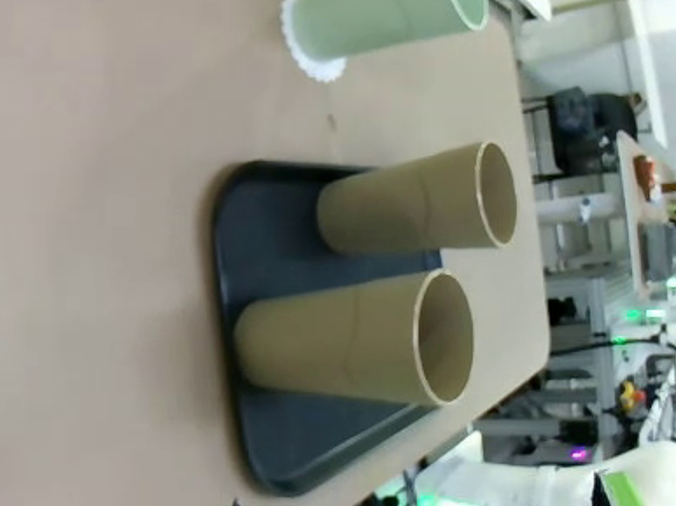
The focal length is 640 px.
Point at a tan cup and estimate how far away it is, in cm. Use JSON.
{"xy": [391, 340], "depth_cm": 36.5}
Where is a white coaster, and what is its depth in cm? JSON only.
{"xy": [324, 70], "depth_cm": 57.9}
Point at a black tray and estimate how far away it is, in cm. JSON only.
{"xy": [302, 438], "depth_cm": 50.6}
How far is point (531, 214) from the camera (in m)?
1.054
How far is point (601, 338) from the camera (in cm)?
226.4
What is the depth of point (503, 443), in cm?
247.7
